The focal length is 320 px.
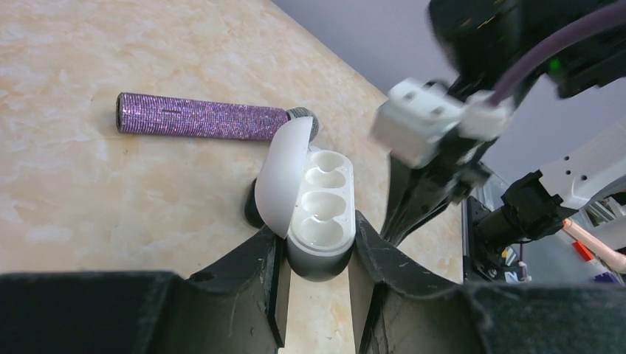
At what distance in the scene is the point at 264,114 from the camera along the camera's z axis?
1.258ft

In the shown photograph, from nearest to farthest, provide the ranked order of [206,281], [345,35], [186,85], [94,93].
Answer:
1. [206,281]
2. [94,93]
3. [186,85]
4. [345,35]

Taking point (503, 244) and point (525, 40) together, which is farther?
point (503, 244)

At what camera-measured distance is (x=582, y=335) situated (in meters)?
0.03

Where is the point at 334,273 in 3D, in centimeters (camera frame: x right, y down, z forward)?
(0.5, 3.3, 10.9)

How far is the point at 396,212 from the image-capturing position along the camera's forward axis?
284 millimetres

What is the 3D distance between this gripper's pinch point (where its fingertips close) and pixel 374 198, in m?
0.34

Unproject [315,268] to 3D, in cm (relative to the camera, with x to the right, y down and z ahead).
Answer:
(-0.1, 3.0, 10.5)

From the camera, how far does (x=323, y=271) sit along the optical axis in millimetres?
106

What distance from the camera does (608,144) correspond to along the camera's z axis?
41.5cm

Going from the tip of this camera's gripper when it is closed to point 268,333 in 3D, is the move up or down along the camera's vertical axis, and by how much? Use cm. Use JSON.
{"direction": "down", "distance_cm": 3.0}

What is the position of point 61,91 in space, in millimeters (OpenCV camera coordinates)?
(-246, -82, 302)

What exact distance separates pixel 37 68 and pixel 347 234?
362 millimetres

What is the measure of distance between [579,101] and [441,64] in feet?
1.00

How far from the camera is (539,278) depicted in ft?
1.99

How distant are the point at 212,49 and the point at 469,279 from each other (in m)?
0.52

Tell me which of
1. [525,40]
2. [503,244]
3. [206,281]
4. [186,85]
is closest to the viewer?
[206,281]

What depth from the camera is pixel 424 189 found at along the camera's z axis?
0.25 m

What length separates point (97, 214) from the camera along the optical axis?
25.5cm

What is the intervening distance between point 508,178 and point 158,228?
0.85 meters

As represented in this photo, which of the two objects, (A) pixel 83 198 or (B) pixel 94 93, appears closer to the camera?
(A) pixel 83 198

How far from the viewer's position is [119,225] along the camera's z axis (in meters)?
0.26

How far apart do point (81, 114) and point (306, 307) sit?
0.925 ft

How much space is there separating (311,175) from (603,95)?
0.82 metres

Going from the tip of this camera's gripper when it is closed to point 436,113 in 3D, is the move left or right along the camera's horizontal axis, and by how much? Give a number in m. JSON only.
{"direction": "right", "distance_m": 0.068}

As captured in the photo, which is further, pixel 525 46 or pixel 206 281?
pixel 525 46

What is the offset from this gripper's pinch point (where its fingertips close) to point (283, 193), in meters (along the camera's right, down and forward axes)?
(-0.011, -0.014, -0.046)
